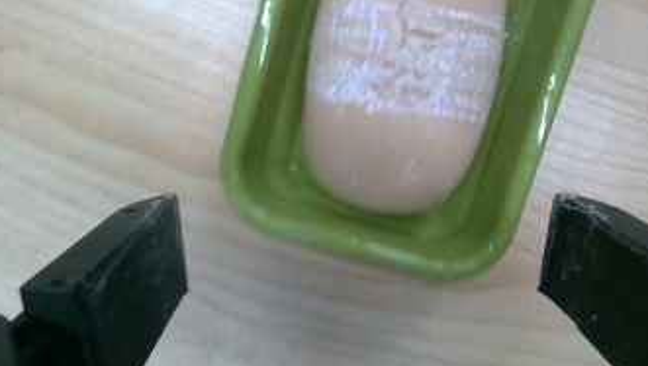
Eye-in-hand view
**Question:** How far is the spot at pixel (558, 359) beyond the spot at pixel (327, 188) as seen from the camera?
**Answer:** The gap is 3.5 centimeters.

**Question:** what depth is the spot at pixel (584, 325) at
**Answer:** It's 8.2 centimeters away.

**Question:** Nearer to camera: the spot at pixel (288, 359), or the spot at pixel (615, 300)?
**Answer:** The spot at pixel (615, 300), by the look of it.

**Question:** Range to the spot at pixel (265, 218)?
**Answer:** Roughly 12.5 centimeters from the viewpoint.

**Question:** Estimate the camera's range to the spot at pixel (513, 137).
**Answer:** Roughly 13.2 centimeters.

